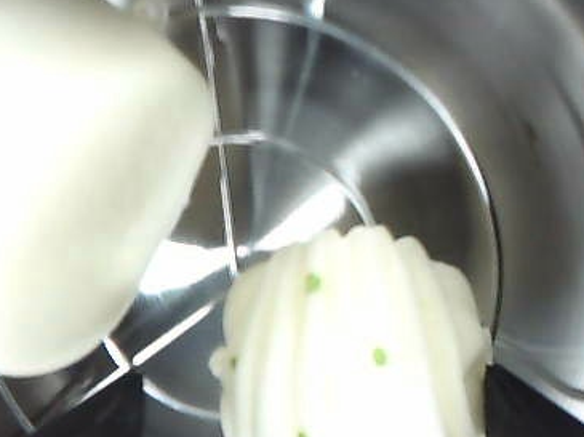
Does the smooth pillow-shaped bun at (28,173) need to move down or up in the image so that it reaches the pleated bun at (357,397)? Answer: Down.
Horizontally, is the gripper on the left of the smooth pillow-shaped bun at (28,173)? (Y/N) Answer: N.
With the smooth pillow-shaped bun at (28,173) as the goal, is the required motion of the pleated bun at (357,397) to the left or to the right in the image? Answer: Left.
